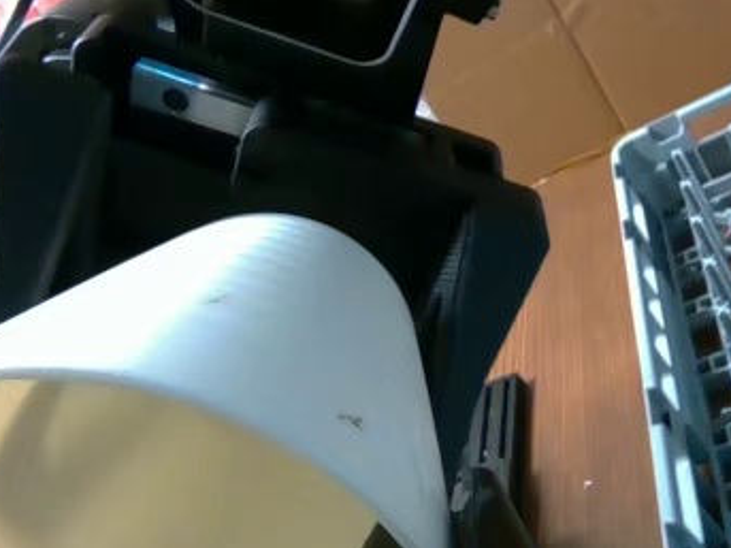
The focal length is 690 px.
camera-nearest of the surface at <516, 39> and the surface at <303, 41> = The surface at <303, 41>
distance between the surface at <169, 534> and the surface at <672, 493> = 32cm
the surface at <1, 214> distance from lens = 13cm
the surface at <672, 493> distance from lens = 37cm
